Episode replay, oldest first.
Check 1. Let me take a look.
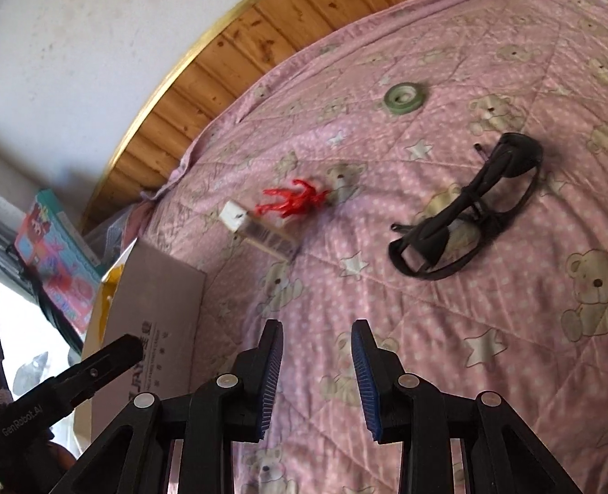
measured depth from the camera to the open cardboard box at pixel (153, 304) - 0.311 m.
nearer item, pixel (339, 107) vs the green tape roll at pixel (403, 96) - The green tape roll at pixel (403, 96).
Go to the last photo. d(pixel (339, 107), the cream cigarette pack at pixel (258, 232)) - 0.245 m.
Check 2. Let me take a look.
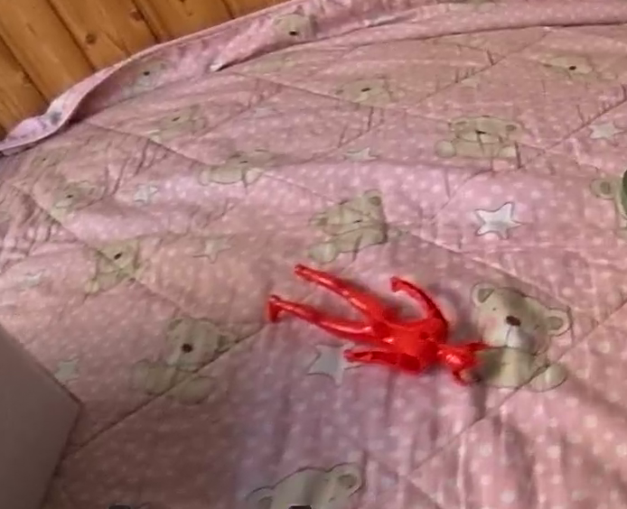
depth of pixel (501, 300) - 0.263 m.
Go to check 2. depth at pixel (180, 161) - 0.467 m.
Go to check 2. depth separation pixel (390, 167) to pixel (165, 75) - 0.239 m.
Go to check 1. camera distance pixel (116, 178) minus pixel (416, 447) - 0.720 m.
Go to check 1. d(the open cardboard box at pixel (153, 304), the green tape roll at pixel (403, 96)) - 0.397 m.
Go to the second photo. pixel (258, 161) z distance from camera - 0.430 m.
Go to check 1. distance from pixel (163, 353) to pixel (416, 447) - 0.329 m.
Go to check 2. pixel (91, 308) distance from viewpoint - 0.363 m.
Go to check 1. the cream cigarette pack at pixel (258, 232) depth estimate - 0.257 m.
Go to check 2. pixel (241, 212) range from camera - 0.383 m.
